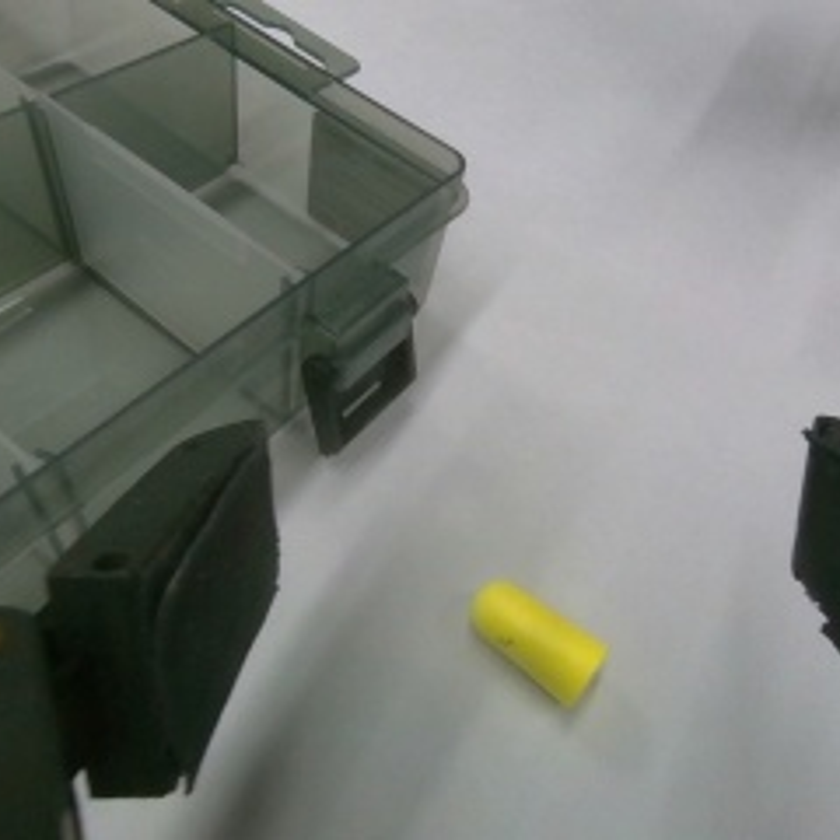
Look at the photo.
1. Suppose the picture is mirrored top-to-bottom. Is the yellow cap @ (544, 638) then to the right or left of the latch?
right
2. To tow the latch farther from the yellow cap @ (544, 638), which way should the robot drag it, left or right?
left
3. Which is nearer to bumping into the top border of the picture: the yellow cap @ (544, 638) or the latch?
the latch
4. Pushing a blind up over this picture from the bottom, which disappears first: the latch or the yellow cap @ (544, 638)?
the yellow cap
